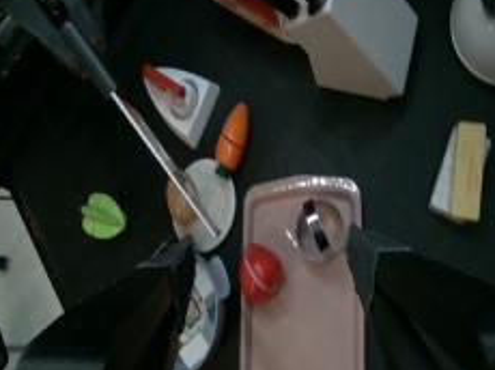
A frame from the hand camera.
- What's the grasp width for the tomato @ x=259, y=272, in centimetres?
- 5.1 cm
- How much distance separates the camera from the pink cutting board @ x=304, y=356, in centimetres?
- 40.2 cm
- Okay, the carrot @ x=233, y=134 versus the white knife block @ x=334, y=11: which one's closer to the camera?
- The white knife block
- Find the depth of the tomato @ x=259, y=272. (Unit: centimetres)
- 39.2 cm
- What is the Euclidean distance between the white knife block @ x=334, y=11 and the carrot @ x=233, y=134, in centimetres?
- 18.0 cm
